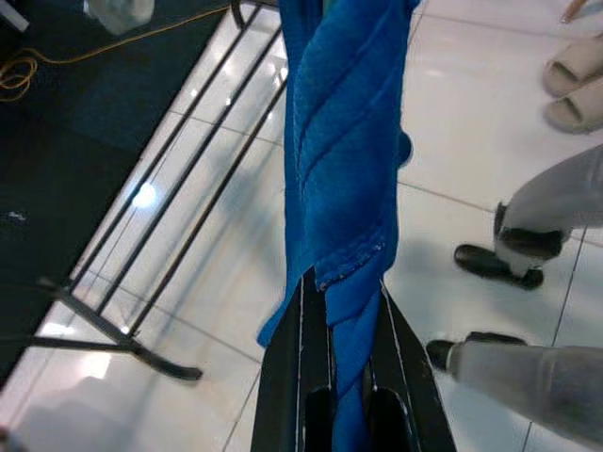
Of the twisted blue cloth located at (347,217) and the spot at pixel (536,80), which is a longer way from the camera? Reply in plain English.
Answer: Of the twisted blue cloth located at (347,217) and the spot at pixel (536,80), the more distant from the viewpoint is the spot at pixel (536,80).
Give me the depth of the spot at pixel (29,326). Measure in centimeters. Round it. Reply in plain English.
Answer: From where the picture was taken, the spot at pixel (29,326) is about 95 cm away.
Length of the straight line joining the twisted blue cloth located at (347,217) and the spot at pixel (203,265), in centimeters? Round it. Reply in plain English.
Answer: The 3D distance between the twisted blue cloth located at (347,217) and the spot at pixel (203,265) comes to 89 cm.
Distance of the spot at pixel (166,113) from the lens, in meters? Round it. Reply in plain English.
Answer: The spot at pixel (166,113) appears at a camera distance of 1.08 m.
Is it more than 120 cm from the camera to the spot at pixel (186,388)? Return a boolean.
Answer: False
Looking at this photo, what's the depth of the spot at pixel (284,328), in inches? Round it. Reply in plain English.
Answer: From the viewpoint of this photo, the spot at pixel (284,328) is 3 in away.
